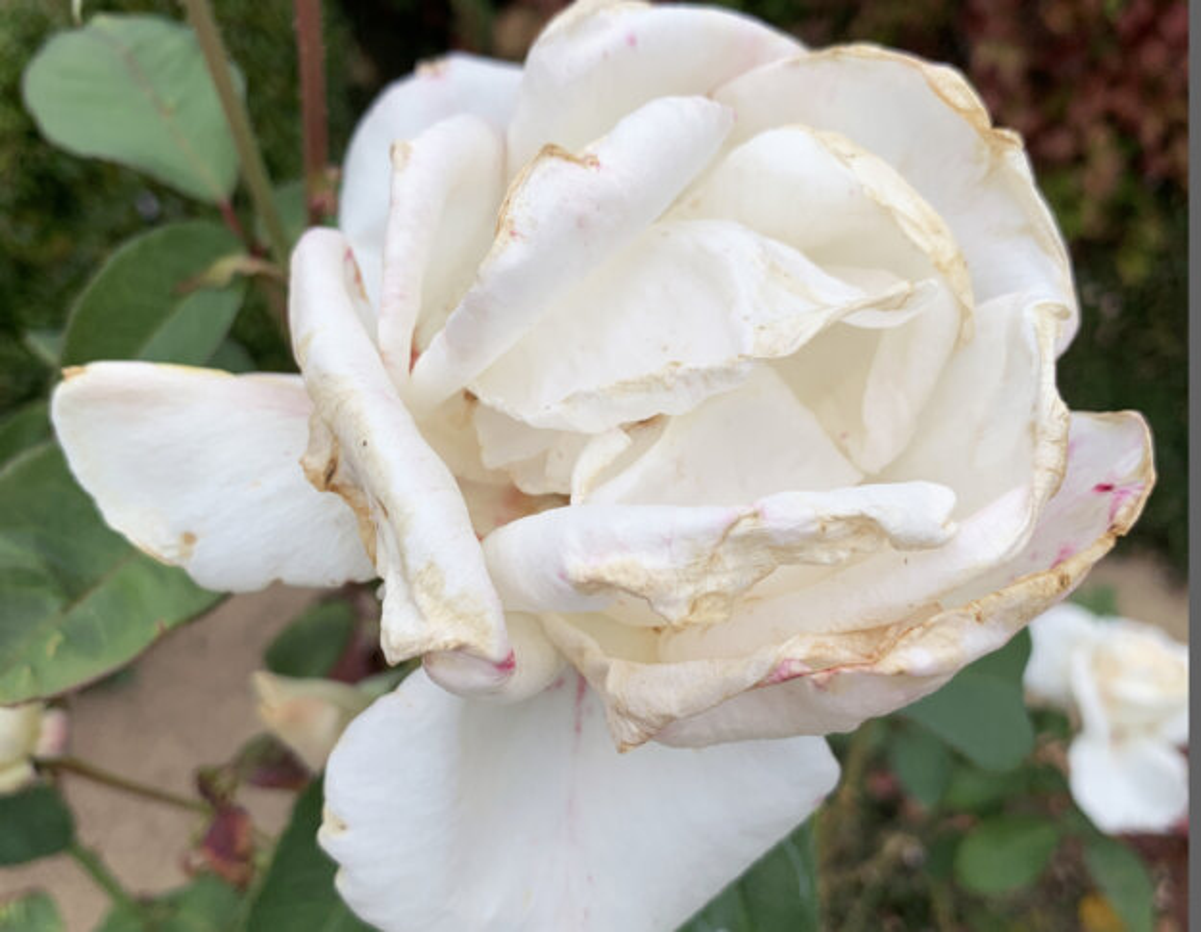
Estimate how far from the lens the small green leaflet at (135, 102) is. Roughly 33.1 centimeters from the viewpoint.
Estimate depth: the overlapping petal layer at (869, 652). 21.9 centimeters, roughly.
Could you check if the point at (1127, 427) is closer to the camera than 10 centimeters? nope
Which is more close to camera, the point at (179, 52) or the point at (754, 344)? The point at (754, 344) sits closer.
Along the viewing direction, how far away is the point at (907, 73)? About 24.5 centimeters.
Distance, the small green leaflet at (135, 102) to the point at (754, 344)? I'd say 16.0 centimeters.
